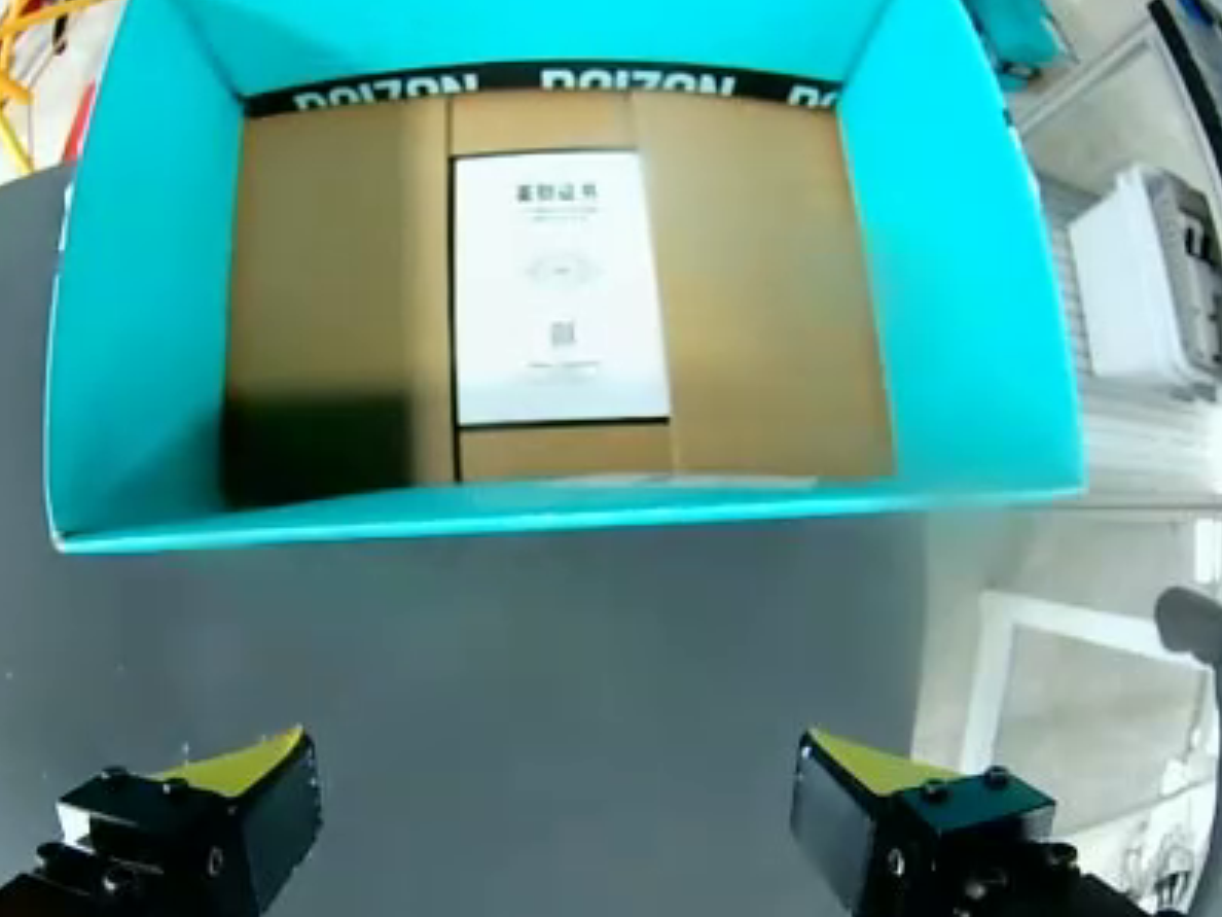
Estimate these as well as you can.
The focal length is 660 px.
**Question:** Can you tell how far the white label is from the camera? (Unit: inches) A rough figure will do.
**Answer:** About 14 inches from the camera.

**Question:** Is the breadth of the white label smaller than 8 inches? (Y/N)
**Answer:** Y.

